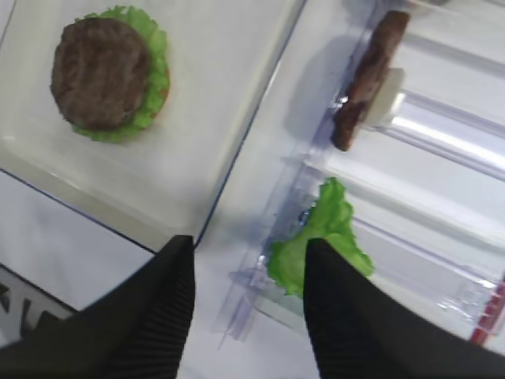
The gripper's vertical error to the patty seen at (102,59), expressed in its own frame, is 4 centimetres up.
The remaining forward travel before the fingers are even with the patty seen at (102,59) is 22 centimetres.
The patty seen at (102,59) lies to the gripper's left.
